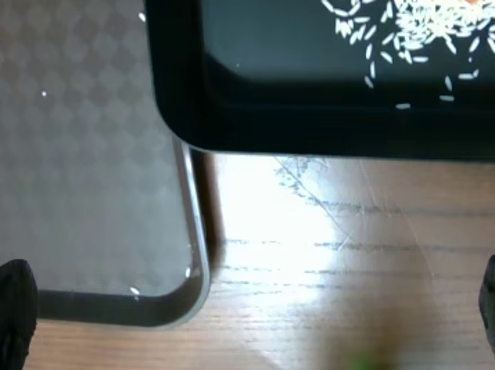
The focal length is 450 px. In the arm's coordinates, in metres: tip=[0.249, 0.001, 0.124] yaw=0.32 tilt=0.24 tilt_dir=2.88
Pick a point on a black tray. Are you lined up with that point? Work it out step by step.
Black tray: pixel (261, 92)
Spot straight below the gripper: (302, 136)
Offset right in the picture ≈ -0.022 m
Offset up in the picture ≈ 0.015 m
Picture right, in the arm's axes = (cos(yaw), sin(yaw)) = (cos(0.32), sin(0.32)) = (0.949, 0.315)
Picture up, in the arm's axes = (-sin(yaw), cos(yaw)) = (-0.315, 0.949)
Move = offset right * picture right + offset up * picture up = -0.022 * (0.949, 0.315) + 0.015 * (-0.315, 0.949) = (-0.026, 0.007) m
Goal = tip + move = (0.249, 0.001) + (-0.026, 0.007) = (0.223, 0.008) m
Length of the move = sqrt((-0.026)^2 + 0.007^2) = 0.027 m
Lined up (within 0.02 m)? 0.027 >= 0.02, so no
